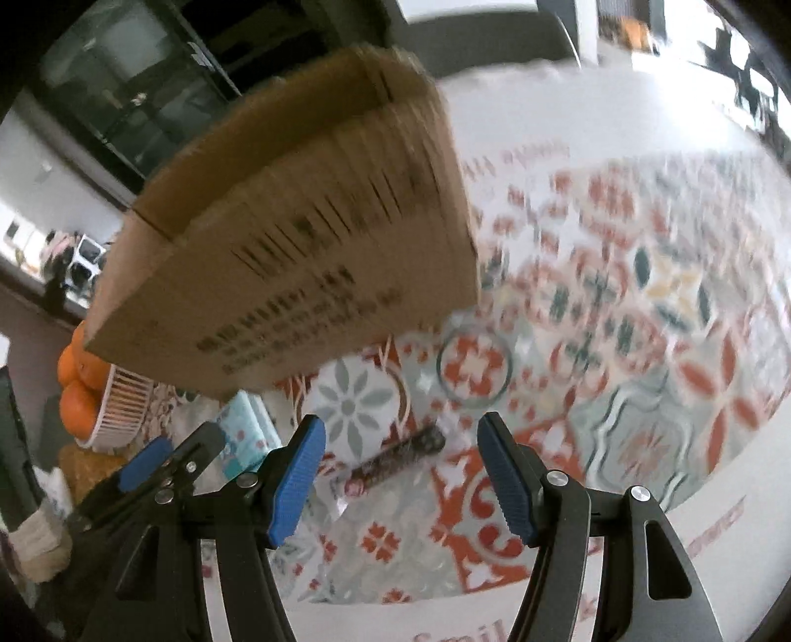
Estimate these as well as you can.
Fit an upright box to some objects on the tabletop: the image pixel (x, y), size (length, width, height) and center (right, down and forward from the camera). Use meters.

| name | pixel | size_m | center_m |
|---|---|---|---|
| clear plastic snack packet | [441, 439] | [0.115, 0.030, 0.017] | [-0.010, 0.095, 0.177] |

